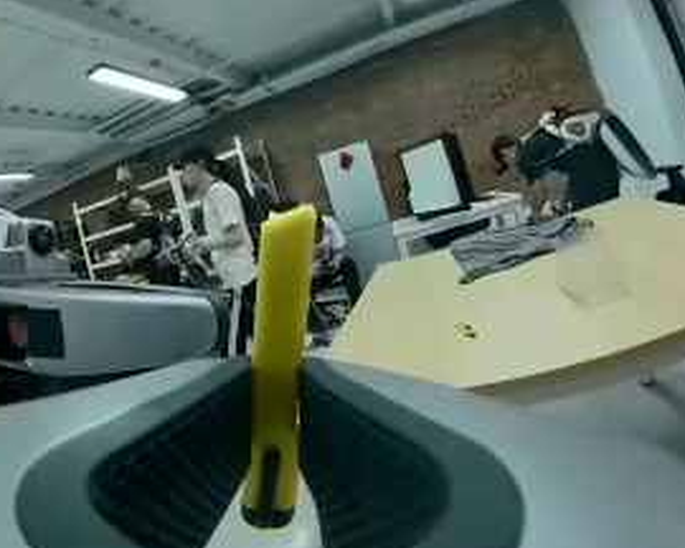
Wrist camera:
depth reading for the spot at (130,8) ... 2.13 m
depth reading for the spot at (77,95) ... 3.18 m
depth reading for the spot at (97,196) ... 4.81 m
depth reading for the spot at (239,128) ... 4.53 m
depth reading for the spot at (546,46) ... 3.50 m
depth reading for the spot at (473,26) ... 3.60 m
